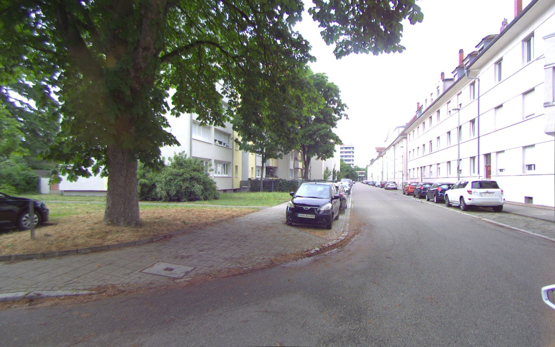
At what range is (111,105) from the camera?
5719 millimetres

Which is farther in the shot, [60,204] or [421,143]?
[421,143]

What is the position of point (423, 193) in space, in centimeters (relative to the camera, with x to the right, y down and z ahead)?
(1186, 139, 2340)

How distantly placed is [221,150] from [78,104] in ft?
72.3

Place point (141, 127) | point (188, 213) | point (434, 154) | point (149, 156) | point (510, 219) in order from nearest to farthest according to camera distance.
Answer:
point (141, 127), point (149, 156), point (188, 213), point (510, 219), point (434, 154)

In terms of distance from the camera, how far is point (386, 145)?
77796 mm

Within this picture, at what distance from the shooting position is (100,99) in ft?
19.7

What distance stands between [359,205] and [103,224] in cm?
1371

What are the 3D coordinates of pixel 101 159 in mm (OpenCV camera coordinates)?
(-4615, -410, 7360)

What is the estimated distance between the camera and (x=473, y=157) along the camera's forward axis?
2302 cm

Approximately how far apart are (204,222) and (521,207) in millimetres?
15938

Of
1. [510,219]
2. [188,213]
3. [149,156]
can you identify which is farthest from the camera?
[510,219]

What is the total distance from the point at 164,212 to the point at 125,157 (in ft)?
15.7

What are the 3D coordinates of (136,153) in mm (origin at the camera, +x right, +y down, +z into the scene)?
(-3082, -446, 6141)

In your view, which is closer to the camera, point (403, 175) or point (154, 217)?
point (154, 217)

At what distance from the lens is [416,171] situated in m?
43.0

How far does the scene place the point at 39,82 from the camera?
851 cm

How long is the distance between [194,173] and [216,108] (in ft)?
26.4

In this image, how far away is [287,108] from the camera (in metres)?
8.28

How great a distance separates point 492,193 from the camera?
47.6 ft

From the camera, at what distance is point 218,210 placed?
450 inches

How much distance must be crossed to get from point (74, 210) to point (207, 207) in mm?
4910
